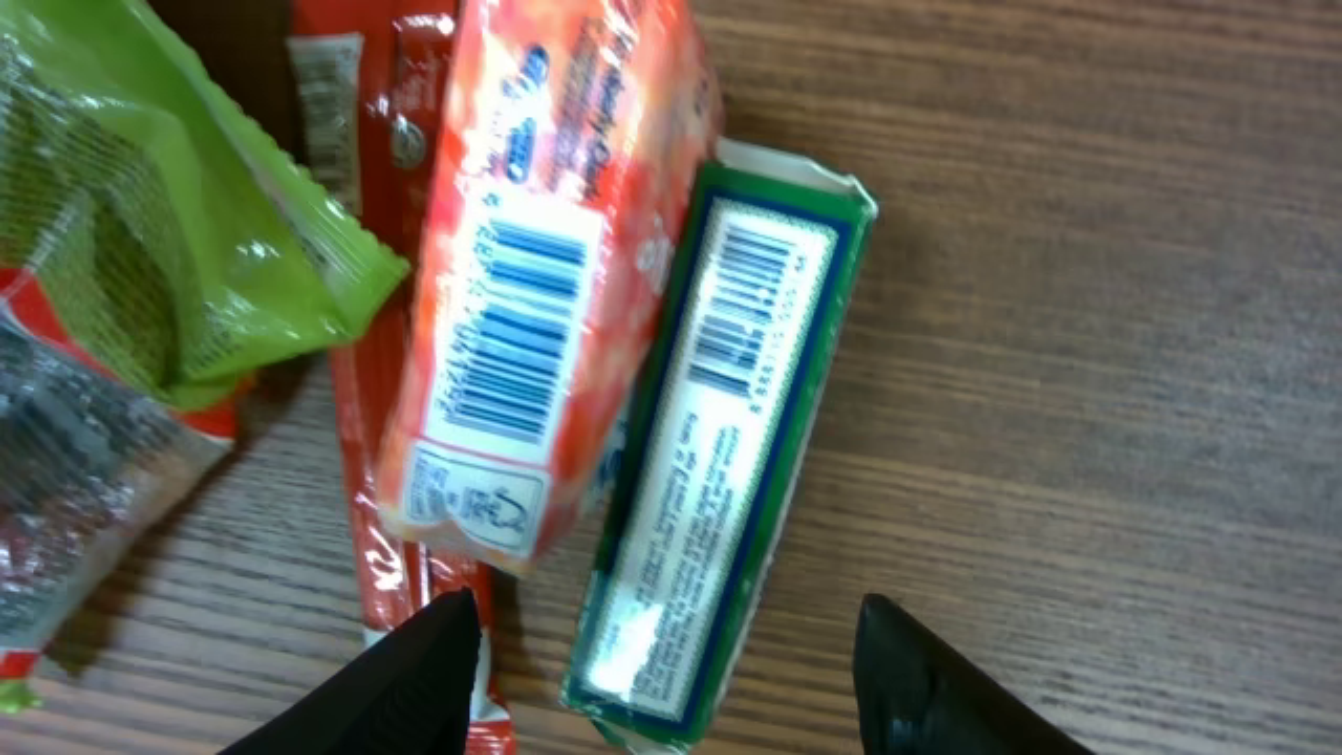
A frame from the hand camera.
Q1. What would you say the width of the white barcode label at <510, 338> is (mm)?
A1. 16 mm

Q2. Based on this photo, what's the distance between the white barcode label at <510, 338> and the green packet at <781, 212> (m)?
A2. 0.041 m

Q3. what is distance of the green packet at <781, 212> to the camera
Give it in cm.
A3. 9.4 cm

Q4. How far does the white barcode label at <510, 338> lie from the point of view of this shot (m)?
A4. 0.080 m

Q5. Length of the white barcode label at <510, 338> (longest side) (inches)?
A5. 1.2 in

